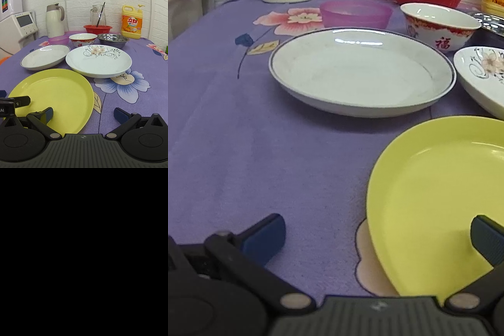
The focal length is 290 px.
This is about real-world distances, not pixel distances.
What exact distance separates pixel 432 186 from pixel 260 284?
135 mm

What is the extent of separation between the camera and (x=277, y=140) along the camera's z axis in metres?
0.213

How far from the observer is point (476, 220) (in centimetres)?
12.8

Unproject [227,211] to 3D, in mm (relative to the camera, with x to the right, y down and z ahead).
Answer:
(-67, 27, 166)

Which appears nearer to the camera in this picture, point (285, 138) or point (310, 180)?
point (310, 180)

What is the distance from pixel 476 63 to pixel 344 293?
0.962ft

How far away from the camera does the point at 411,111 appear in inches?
8.14

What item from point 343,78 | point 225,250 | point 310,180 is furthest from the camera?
point 343,78

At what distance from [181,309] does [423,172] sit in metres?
0.162

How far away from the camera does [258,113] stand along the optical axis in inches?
9.29

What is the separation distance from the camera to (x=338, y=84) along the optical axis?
259mm

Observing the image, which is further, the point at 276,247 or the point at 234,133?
the point at 234,133

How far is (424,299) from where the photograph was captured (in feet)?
0.199

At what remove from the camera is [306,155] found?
202 mm

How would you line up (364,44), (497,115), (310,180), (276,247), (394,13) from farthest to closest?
1. (394,13)
2. (364,44)
3. (497,115)
4. (310,180)
5. (276,247)

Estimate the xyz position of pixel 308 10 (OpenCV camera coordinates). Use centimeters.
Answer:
(-6.1, -28.5, 47.3)

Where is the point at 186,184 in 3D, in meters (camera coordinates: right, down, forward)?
(-0.103, 0.013, 0.179)

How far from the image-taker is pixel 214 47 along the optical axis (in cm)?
34.5

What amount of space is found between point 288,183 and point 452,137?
123 mm

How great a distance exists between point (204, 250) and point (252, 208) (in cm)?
8.0

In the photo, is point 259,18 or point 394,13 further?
point 394,13

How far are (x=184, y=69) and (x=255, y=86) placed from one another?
0.384 feet

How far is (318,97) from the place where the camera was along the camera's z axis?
0.666 ft
